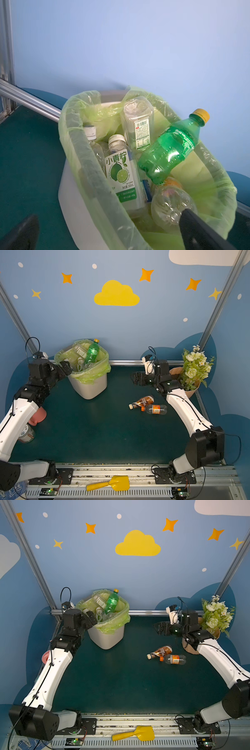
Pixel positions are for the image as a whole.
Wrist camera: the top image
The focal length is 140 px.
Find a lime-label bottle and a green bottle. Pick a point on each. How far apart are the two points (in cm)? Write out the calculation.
Lime-label bottle: pixel (120, 173), depth ≈ 26.1 cm
Green bottle: pixel (167, 151), depth ≈ 25.5 cm
Gap in the image plane ≈ 9.2 cm
Depth gap = 26.1 - 25.5 = 0.6 cm
Total distance = √(gap in the image plane² + depth gap²) = √(9.2² + 0.6²) = 9.2 cm
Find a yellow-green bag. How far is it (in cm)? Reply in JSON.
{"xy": [217, 195], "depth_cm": 23.5}
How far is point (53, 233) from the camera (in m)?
0.346
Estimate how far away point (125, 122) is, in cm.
27.7
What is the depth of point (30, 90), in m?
0.466
